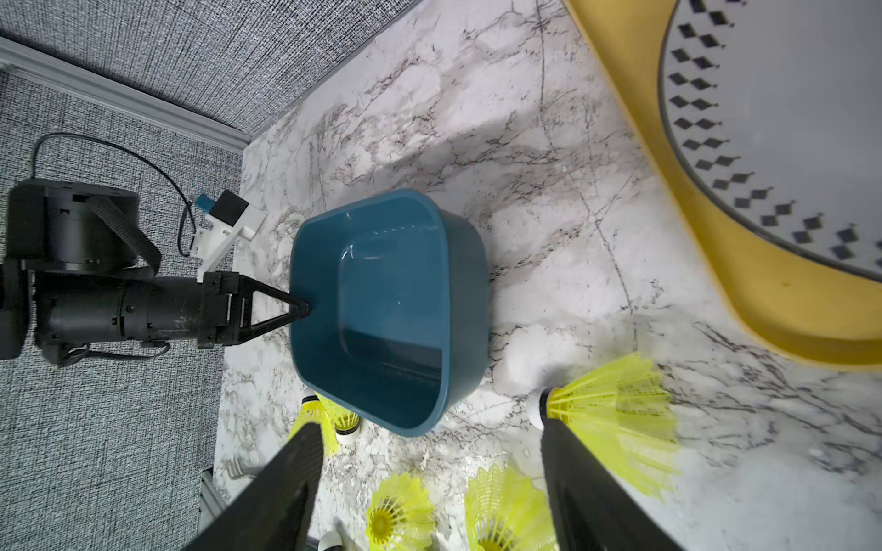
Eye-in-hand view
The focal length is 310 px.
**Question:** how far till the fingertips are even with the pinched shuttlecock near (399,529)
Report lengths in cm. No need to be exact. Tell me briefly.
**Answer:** 9 cm from the fingertips.

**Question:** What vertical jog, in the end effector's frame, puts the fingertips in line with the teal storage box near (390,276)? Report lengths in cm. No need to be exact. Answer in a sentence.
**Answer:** Move the gripper 7 cm down.

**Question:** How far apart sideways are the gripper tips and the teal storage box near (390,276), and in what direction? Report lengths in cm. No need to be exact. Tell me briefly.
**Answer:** Looks like 5 cm left.

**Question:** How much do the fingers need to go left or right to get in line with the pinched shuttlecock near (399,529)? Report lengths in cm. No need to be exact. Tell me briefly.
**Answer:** About 3 cm left.

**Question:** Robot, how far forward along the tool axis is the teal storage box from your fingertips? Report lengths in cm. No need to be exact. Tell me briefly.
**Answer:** Approx. 23 cm.

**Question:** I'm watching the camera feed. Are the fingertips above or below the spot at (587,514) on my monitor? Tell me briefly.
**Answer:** The fingertips appear above the spot at (587,514) in the camera image.

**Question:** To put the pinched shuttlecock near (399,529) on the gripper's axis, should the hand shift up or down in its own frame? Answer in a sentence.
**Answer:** Shift down.

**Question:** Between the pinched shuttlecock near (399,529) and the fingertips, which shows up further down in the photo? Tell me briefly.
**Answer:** The pinched shuttlecock near (399,529) is further down in the photo.

